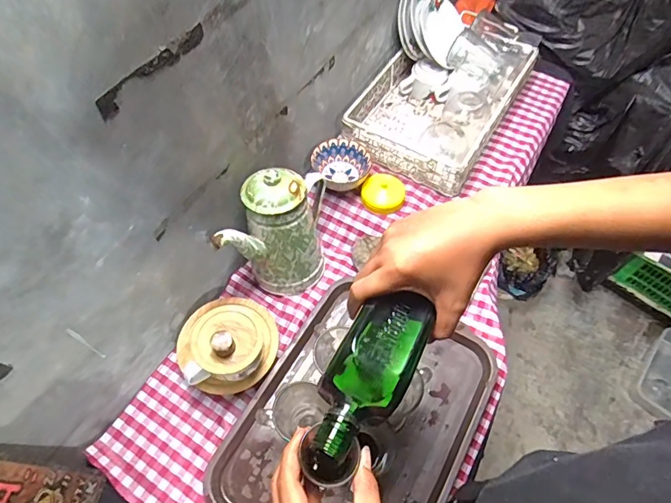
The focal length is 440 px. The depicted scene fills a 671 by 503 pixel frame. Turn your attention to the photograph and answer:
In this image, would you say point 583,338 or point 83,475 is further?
point 583,338

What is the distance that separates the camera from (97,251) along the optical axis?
49.7cm

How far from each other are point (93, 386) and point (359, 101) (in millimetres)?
721

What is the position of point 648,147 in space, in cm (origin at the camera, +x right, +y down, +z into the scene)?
(75.7, -25.2, 107.2)

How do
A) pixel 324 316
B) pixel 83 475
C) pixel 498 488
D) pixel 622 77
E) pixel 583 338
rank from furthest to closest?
pixel 583 338
pixel 622 77
pixel 324 316
pixel 83 475
pixel 498 488

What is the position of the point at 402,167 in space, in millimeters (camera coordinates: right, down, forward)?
(131, -165, 875)

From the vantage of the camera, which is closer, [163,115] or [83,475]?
[163,115]

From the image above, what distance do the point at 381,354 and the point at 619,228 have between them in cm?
21.7

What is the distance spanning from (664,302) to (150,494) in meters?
1.551

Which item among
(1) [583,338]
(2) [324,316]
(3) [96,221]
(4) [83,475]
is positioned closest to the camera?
(3) [96,221]

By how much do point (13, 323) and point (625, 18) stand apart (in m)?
1.322

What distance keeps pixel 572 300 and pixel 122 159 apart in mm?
1607

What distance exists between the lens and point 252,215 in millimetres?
660

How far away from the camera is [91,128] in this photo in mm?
418

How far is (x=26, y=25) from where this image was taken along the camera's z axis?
33.0 cm

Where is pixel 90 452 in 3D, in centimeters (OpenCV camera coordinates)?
(-35.4, 29.1, 64.1)

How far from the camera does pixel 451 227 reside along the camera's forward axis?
35.8cm

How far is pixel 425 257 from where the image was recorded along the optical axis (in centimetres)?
35.2

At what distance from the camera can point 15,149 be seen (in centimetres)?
36.6

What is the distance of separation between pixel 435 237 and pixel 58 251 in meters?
0.372

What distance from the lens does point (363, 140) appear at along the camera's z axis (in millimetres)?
872

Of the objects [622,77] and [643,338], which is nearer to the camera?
[622,77]

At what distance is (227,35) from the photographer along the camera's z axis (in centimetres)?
52.1
